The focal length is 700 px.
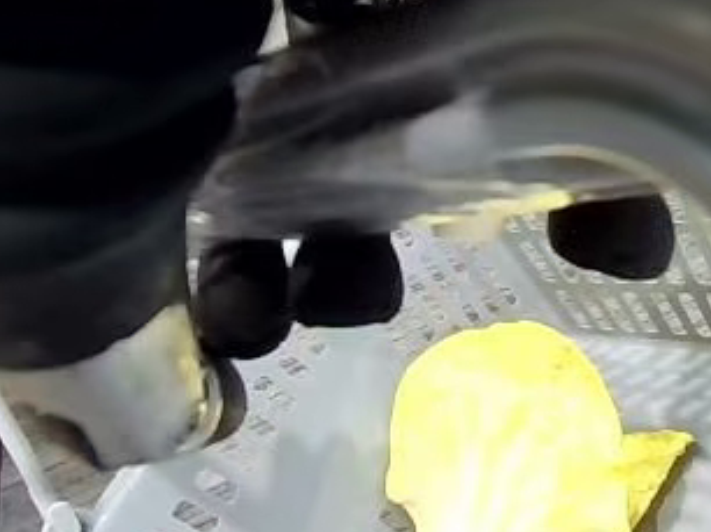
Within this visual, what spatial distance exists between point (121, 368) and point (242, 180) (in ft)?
0.097

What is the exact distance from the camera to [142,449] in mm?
101

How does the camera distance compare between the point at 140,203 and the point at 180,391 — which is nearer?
the point at 140,203

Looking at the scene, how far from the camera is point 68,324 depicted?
0.239 ft

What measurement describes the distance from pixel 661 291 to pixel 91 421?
30.1 centimetres

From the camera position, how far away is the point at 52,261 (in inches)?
2.52

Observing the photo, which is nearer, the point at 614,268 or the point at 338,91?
the point at 338,91

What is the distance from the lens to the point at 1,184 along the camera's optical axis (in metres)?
0.057

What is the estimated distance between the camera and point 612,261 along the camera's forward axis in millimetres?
120

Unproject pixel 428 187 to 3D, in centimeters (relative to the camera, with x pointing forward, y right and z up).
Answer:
(8.3, 0.9, 0.9)

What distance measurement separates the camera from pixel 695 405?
0.331 meters

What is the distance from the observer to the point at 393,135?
79 millimetres

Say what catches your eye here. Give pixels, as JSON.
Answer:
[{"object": "yellow vegetable", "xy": [505, 530]}]

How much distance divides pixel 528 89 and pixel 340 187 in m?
0.032

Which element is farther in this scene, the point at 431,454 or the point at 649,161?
the point at 431,454

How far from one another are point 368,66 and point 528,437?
0.791 feet

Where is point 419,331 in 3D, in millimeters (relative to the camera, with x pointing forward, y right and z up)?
(328, 30, -30)

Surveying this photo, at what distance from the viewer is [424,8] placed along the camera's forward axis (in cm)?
7.3
